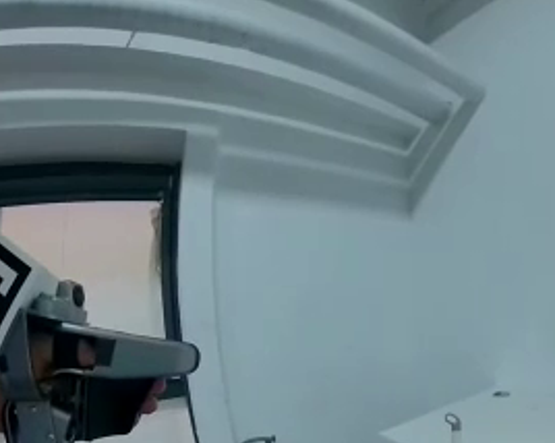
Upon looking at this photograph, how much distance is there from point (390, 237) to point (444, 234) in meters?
0.277

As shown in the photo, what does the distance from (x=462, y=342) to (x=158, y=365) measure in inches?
50.79

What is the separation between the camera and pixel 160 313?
140.6 cm

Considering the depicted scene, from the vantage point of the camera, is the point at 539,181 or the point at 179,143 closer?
the point at 539,181

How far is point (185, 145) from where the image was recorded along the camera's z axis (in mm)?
1280

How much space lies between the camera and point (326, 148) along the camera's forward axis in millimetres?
1529

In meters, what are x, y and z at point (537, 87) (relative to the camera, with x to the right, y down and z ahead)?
(0.901, -0.609, 0.960)

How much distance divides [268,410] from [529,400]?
98.8 centimetres

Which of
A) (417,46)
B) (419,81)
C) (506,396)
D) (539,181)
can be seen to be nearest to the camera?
(506,396)

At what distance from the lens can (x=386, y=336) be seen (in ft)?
4.430

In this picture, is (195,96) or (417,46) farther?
(195,96)

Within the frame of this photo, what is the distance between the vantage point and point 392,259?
1.480 m

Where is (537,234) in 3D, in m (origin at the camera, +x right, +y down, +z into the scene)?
(0.883, -0.013, 0.865)

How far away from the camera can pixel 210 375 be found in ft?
3.500

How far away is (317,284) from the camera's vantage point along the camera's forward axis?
1.326 m

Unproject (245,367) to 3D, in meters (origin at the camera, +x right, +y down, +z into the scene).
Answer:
(-0.148, 0.519, 1.146)

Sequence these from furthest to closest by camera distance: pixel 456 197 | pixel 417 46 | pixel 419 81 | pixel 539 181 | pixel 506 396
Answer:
pixel 419 81
pixel 456 197
pixel 417 46
pixel 539 181
pixel 506 396

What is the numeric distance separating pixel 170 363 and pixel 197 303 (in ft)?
3.014

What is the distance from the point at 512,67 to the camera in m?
1.093

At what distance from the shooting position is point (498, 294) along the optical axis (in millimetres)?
983

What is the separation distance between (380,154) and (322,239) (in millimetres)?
590

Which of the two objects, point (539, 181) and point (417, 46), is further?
point (417, 46)

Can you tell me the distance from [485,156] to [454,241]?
1.318 feet
